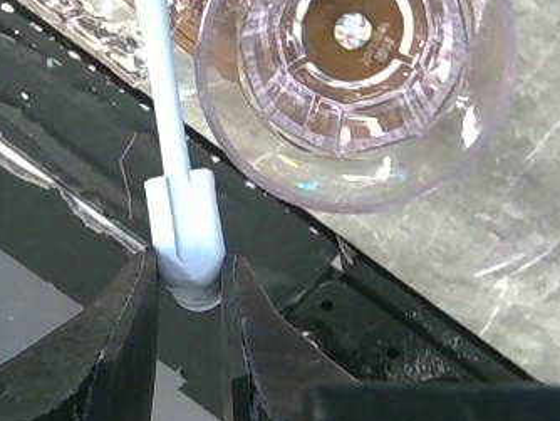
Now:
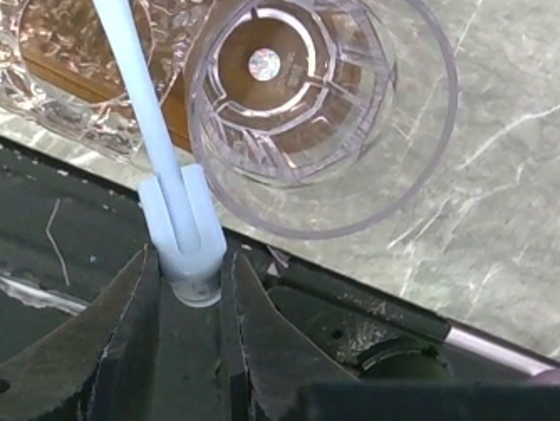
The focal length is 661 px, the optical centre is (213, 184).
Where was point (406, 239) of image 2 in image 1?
[499, 272]
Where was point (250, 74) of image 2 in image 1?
[335, 39]
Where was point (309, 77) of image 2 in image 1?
[400, 55]
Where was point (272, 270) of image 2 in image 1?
[336, 263]
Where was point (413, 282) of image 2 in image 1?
[498, 324]
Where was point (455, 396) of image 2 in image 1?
on the gripper
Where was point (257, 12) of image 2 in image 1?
out of view
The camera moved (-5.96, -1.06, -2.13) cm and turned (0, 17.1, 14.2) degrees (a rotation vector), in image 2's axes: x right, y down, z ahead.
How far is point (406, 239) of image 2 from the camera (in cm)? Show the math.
In image 1: (499, 272)
Lens distortion: small
With the camera's turn undone = (499, 272) rotated by (0, -17.1, -14.2) degrees = (299, 221)
Disparity in x = 299 - 406 = -107 px
Pixels from centre = 299 - 213 = 86 px
Depth = (focal length * move right - pixels from centre * move ahead) / disparity = (661 * (-5.96) - 86 * (-2.13)) / (-107) = (-3939.56 - (-183.18)) / (-107) = -3756.38 / (-107) = 35.1 cm
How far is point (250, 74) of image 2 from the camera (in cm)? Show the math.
In image 1: (335, 39)
Lens distortion: small
With the camera's turn undone = (335, 39) rotated by (0, -17.1, -14.2) degrees = (99, 38)
Disparity in x = 99 - 250 = -151 px
Pixels from centre = 99 - 213 = -114 px
Depth = (focal length * move right - pixels from centre * move ahead) / disparity = (661 * (-5.96) - (-114) * (-2.13)) / (-151) = (-3939.56 - 242.82) / (-151) = -4182.38 / (-151) = 27.7 cm
